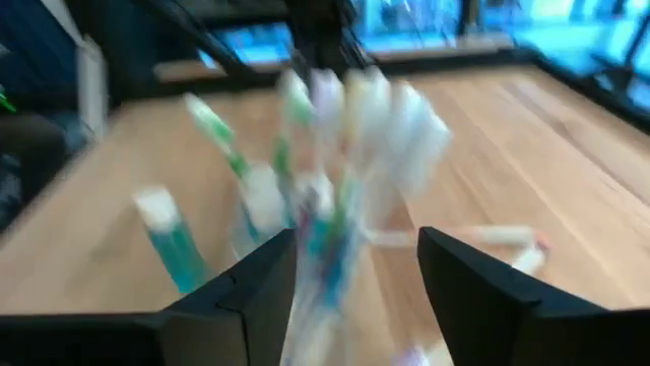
Which is nearest the camera out of point (111, 138) and point (434, 217)? Point (434, 217)
Which is nearest the camera out of point (137, 287) and point (528, 283)? Point (528, 283)
Which is nearest the camera out of point (476, 16) and point (600, 194)? Point (600, 194)
What distance is point (493, 123) from the camera at? 439 mm
How far is it from point (600, 194) over to point (528, 283)? 339 mm
